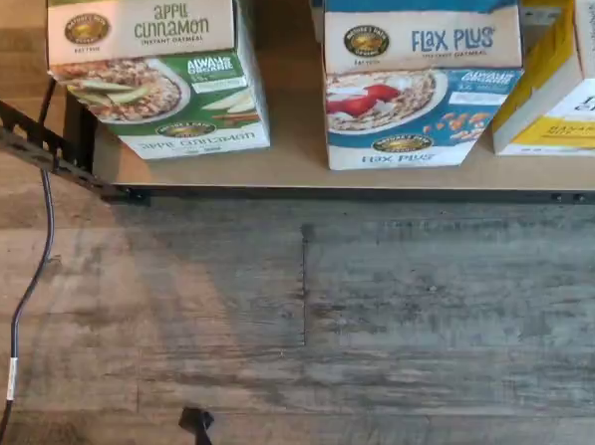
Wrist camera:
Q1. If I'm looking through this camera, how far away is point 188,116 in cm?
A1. That's 47.7 cm.

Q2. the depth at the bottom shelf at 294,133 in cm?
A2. It's about 58.5 cm away.

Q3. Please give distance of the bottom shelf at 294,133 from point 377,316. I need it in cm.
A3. Roughly 20.9 cm.

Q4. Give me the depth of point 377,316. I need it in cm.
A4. It's 63.0 cm away.

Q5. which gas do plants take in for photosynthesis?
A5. carbon dioxide

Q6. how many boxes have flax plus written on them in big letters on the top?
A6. there's one box with flax plus in big letters on its top.

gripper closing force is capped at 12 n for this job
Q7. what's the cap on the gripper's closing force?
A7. 12 n

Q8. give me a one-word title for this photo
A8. oatmeal

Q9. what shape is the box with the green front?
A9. it's a rectangular box.

